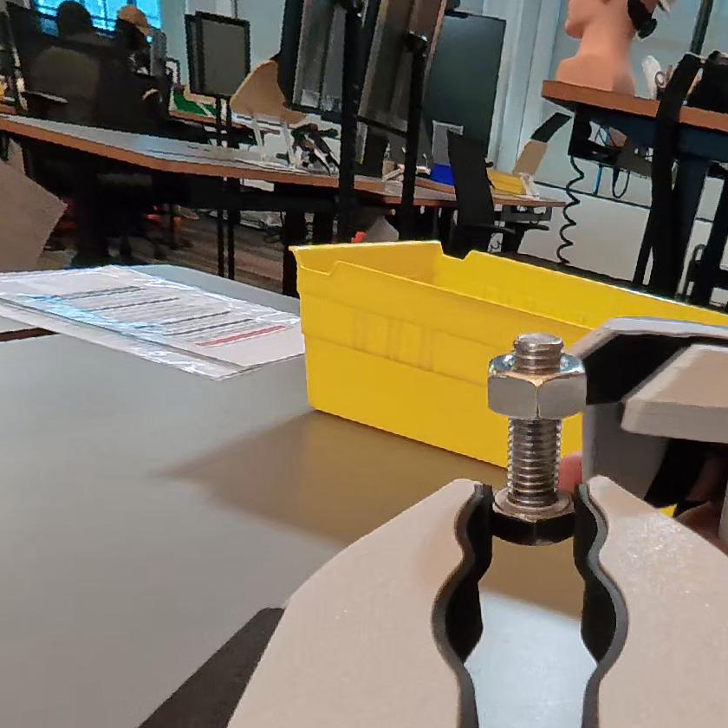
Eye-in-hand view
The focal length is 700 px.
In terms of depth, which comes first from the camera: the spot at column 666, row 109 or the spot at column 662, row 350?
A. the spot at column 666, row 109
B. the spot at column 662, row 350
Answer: B
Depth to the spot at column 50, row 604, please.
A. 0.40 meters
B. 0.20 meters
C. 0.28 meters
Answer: C
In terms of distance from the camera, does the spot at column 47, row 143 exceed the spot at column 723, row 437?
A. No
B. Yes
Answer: B
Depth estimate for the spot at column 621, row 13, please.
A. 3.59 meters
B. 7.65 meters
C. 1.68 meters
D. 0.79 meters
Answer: C
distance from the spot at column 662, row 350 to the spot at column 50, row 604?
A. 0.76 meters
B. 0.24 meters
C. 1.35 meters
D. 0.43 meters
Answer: B
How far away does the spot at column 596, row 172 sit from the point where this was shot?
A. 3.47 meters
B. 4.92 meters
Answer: B
